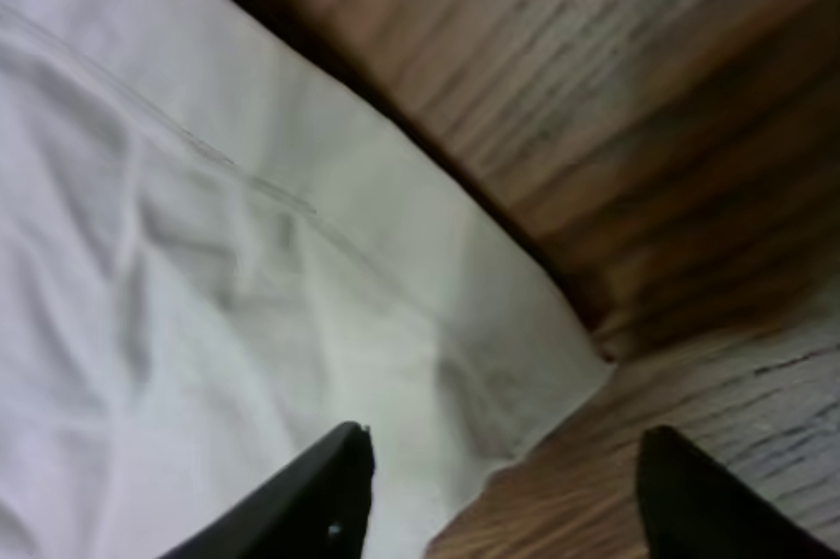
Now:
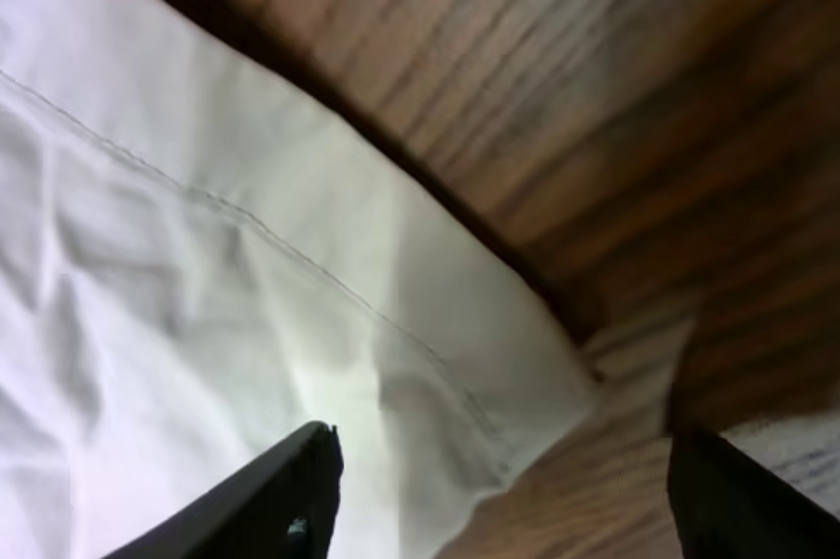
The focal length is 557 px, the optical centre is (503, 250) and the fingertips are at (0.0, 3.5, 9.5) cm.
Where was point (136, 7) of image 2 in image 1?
[225, 18]
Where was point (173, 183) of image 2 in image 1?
[241, 173]
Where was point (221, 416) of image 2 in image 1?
[258, 385]
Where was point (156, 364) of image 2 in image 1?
[206, 335]
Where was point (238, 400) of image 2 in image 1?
[275, 371]
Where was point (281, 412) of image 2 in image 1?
[312, 384]
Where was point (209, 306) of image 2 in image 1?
[259, 284]
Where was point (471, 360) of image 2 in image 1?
[494, 343]
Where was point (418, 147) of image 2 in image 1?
[454, 148]
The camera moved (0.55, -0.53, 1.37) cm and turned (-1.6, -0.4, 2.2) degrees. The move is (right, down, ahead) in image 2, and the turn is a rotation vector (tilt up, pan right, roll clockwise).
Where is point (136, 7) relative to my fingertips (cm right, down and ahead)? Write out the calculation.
In image 1: (225, 18)
Lens distortion: small
With the camera's turn undone = (225, 18) rotated by (1.6, 0.4, -2.2) degrees = (218, 11)
Disparity in x = 218 - 136 = 82 px
Pixels from centre = 218 - 503 = -285 px
Depth = (focal length * move right - pixels from centre * move ahead) / disparity = (557 * 0.55 - (-285) * 1.37) / 82 = (306.35 - (-390.45)) / 82 = 696.8 / 82 = 8.5 cm
Right of the camera = (x - centre x) * depth / focal length = (136 - 503) * 8.5 / 557 = -5.6 cm
Down from the camera = (y - centre y) * depth / focal length = (7 - 250) * 8.5 / 557 = -3.7 cm
From the fingertips = (right, down, depth) - fingertips = (-5.6, -3.7, 8.5) - (0.0, 3.5, 9.5) = (-5.6, -7.2, -1.0) cm
Is that point where the fingertips would close? no
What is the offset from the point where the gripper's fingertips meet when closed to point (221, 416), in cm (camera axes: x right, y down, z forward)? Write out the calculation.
In image 1: (258, 385)
Lens distortion: small
With the camera's turn undone = (258, 385) rotated by (1.6, 0.4, -2.2) degrees = (269, 377)
Disparity in x = 269 - 221 = 48 px
Pixels from centre = 269 - 503 = -234 px
Depth = (focal length * move right - pixels from centre * move ahead) / disparity = (557 * 0.55 - (-234) * 1.37) / 48 = (306.35 - (-320.58)) / 48 = 626.93 / 48 = 13.1 cm
Right of the camera = (x - centre x) * depth / focal length = (221 - 503) * 13.1 / 557 = -6.6 cm
Down from the camera = (y - centre y) * depth / focal length = (416 - 250) * 13.1 / 557 = 3.9 cm
From the fingertips = (right, down, depth) - fingertips = (-6.6, 3.9, 13.1) - (0.0, 3.5, 9.5) = (-6.6, 0.4, 3.6) cm
Is that point where the fingertips would close? no
